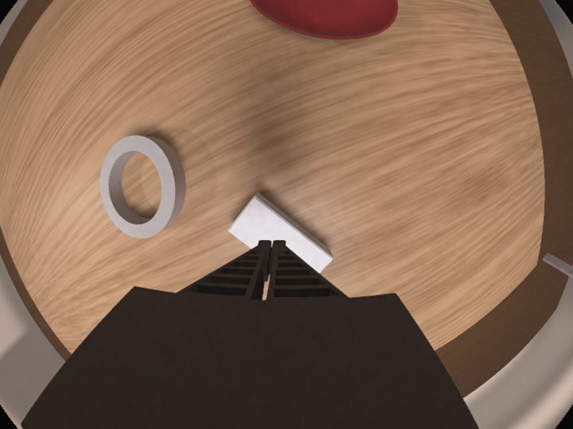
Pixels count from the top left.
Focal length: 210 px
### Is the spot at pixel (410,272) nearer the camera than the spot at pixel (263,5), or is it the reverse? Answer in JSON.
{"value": "spot at pixel (263,5)"}

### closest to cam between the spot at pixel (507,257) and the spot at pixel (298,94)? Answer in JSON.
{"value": "spot at pixel (298,94)"}

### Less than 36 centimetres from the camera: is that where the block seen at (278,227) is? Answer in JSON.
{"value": true}

